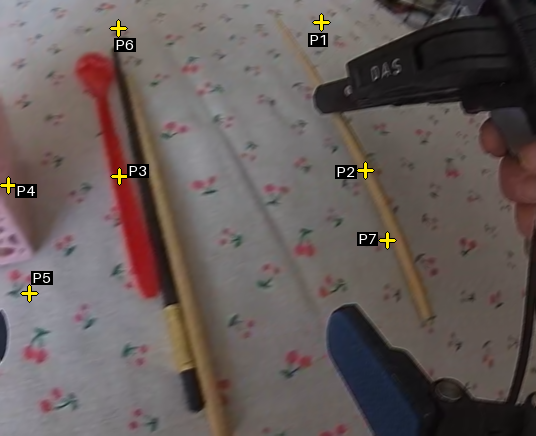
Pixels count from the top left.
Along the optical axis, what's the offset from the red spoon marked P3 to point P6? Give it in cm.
Around 6 centimetres deeper.
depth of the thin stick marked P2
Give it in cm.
Its depth is about 26 centimetres.
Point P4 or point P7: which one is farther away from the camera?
Point P7 is the more distant one.
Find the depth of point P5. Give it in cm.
Roughly 16 centimetres from the viewpoint.
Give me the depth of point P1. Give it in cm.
Somewhere near 35 centimetres.
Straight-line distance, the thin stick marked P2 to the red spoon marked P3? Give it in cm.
It comes to 16 centimetres.
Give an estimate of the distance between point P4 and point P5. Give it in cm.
Estimated: 6 centimetres.
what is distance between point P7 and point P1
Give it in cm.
23 centimetres or so.
